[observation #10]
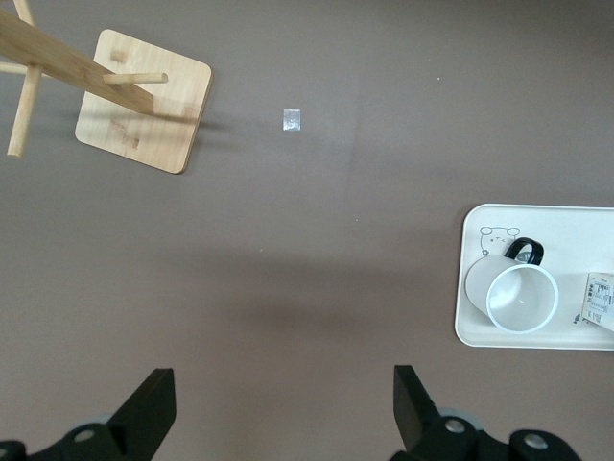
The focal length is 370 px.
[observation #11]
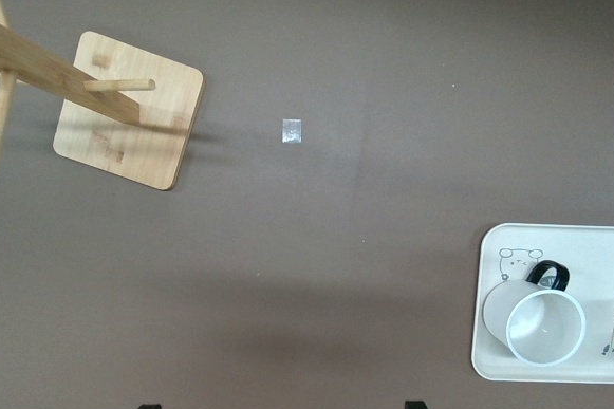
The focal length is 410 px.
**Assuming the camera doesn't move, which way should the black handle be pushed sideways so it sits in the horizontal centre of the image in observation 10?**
Left.

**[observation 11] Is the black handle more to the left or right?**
Right.

